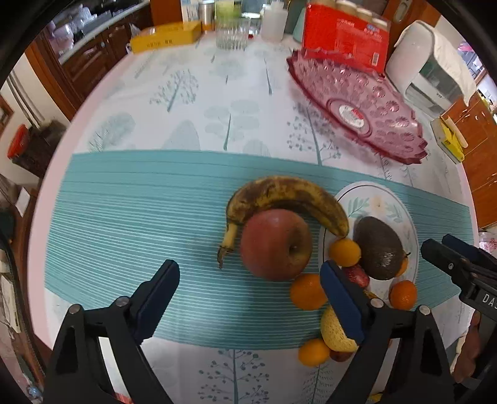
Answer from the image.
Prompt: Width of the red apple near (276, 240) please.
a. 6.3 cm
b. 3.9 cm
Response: a

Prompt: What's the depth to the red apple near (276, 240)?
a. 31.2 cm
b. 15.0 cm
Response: b

